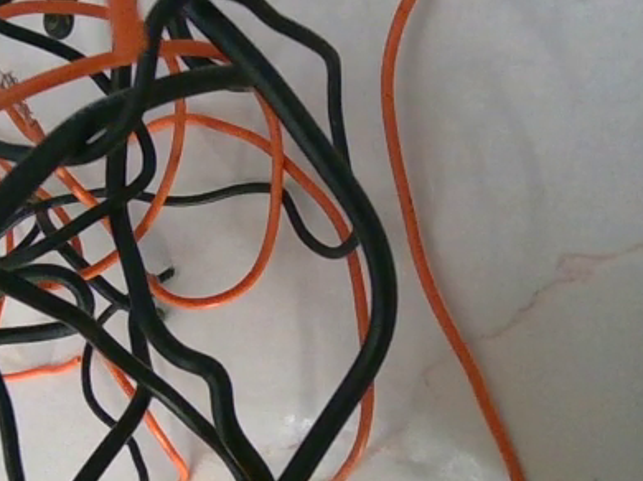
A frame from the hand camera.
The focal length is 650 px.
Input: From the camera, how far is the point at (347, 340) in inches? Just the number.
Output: 4.4
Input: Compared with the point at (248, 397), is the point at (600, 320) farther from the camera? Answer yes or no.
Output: No
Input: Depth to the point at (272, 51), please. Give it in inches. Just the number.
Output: 4.4
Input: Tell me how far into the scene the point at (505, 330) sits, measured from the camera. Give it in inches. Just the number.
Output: 3.8
